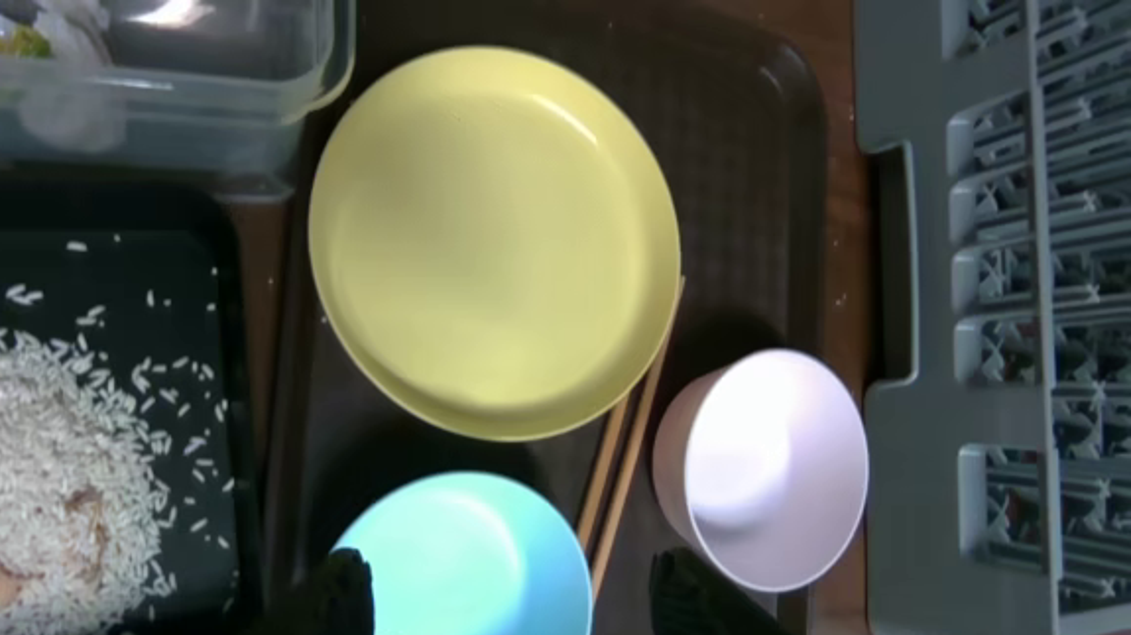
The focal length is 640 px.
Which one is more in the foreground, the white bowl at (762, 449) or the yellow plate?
The yellow plate is in front.
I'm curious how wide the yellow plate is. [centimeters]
Maybe 18.3 centimetres.
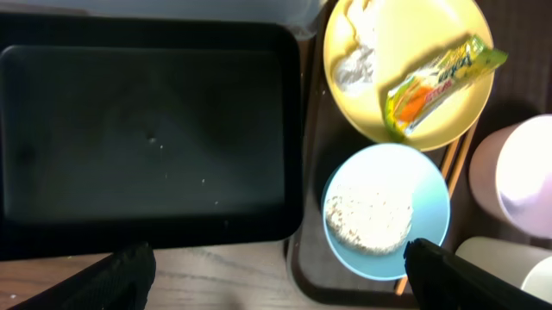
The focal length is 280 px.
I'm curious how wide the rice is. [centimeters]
Maybe 8.9 centimetres.
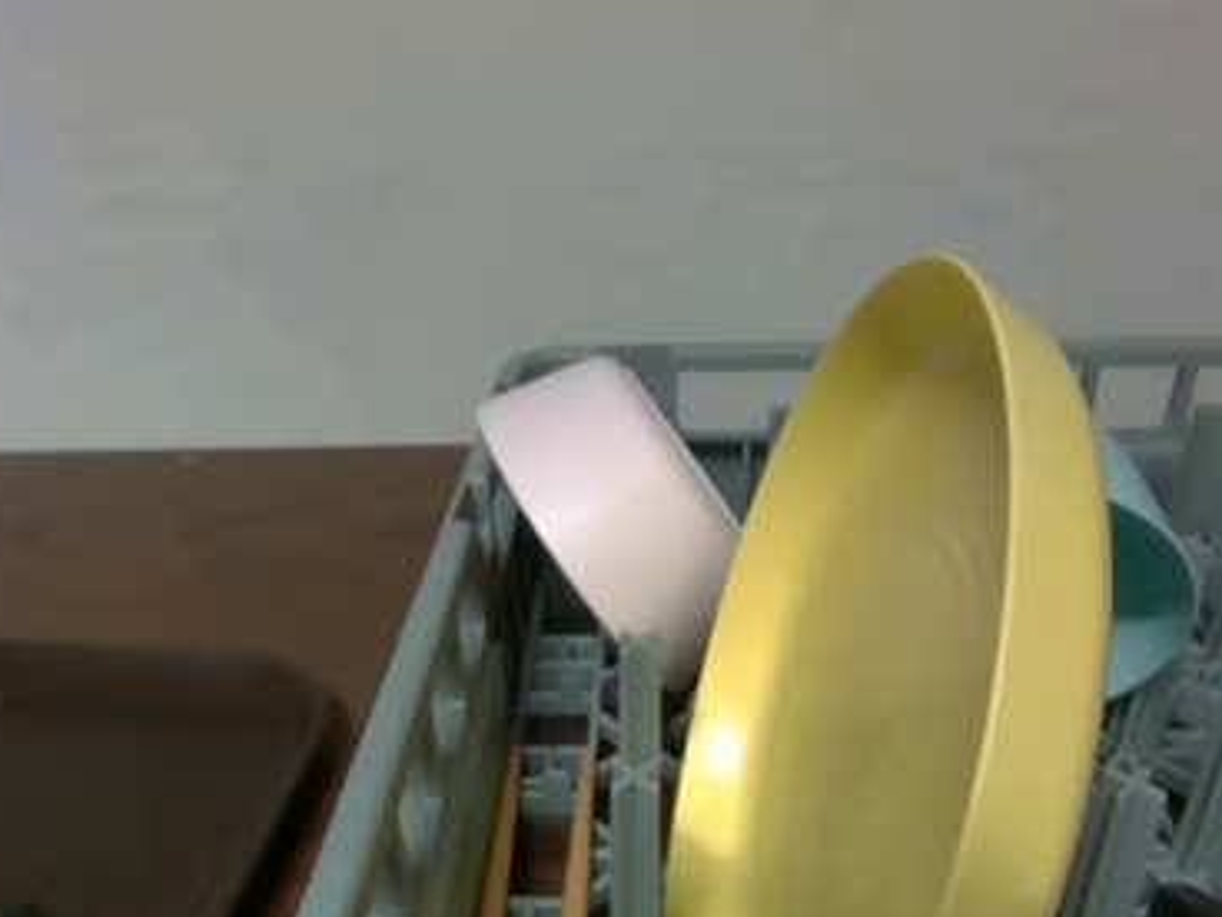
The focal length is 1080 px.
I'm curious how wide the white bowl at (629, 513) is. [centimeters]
Maybe 5.1 centimetres.
